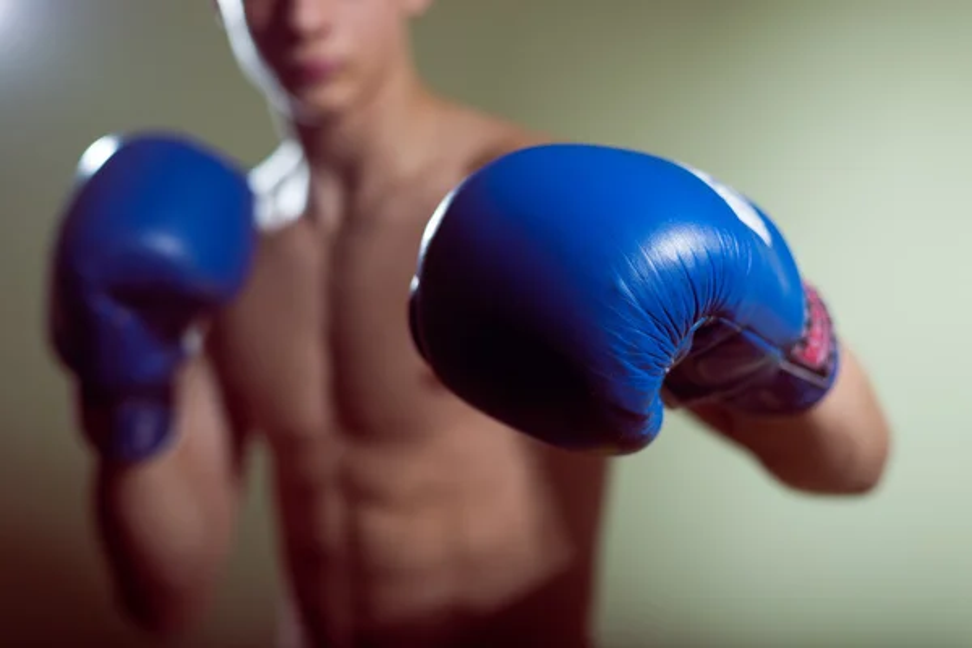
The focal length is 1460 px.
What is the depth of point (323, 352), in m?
1.082
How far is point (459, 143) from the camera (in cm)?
106.4
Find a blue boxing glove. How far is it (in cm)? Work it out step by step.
Location: (611, 297)
Edges: (417, 271), (831, 332)
Span in pixels = √((831 − 417)² + (332 − 271)²) = 418 px
Actual span ≈ 23.0 cm
Depth = focal length × actual span / span in pixels = 1460 × 23.0 / 418 = 80.3 cm
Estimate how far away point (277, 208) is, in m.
1.126
